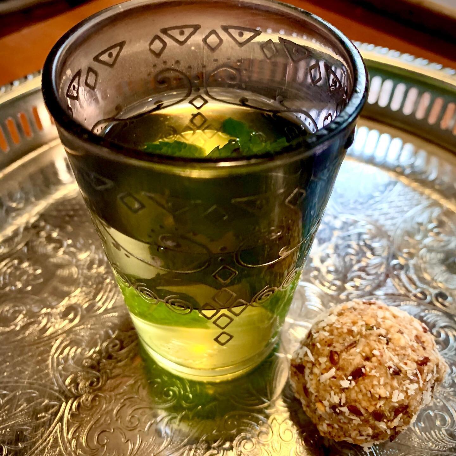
> Is the breadth of the energy ball at [365, 372] smaller than 2 centimetres?
a) Yes
b) No
b
> How do the energy ball at [365, 372] and the glass base at [209, 373] compare, which is closer to the camera?
a) the glass base
b) the energy ball
b
